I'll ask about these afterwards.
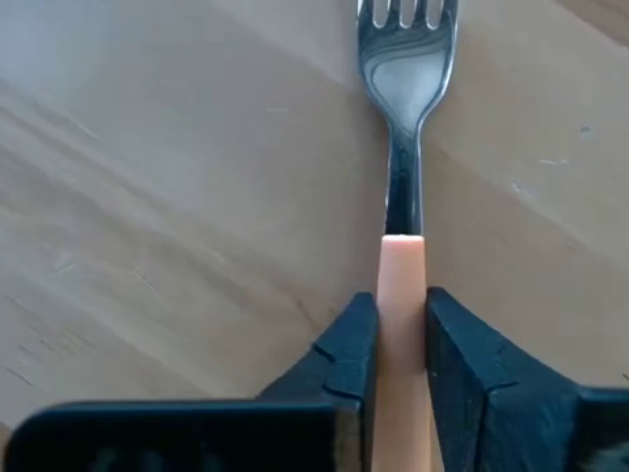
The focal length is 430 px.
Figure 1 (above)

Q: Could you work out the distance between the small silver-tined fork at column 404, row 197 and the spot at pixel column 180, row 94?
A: 0.061 m
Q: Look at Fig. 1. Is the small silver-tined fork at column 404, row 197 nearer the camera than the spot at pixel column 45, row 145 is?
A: yes
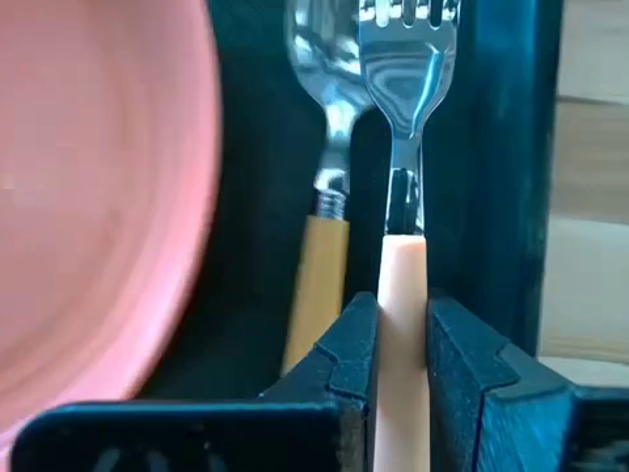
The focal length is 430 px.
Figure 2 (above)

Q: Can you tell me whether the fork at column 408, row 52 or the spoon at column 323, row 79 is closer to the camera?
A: the fork
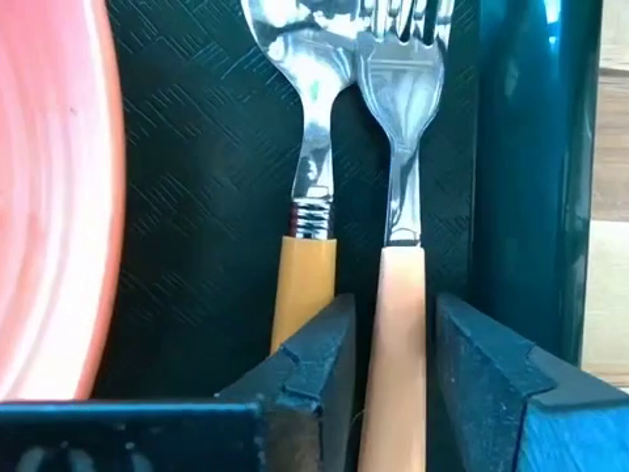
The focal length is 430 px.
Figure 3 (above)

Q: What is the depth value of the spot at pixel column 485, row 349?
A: 0.071 m
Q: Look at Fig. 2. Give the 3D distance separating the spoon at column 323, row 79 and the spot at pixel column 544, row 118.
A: 0.079 m
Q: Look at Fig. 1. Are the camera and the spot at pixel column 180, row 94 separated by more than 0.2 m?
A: no
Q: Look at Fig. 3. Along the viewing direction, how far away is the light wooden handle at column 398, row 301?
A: 0.100 m
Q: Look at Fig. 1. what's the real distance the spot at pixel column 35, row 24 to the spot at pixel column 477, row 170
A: 0.115 m
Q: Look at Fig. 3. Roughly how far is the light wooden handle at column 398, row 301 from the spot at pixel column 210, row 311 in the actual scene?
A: 0.049 m
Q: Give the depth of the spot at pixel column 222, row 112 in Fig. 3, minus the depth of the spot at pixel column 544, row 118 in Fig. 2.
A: -0.033 m
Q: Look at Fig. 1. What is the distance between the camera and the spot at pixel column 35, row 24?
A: 0.113 m
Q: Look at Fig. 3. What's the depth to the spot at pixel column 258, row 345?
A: 0.115 m
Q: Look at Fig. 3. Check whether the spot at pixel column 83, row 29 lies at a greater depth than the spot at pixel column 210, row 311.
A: no
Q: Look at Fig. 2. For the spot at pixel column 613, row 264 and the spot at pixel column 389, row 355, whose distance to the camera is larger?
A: the spot at pixel column 613, row 264
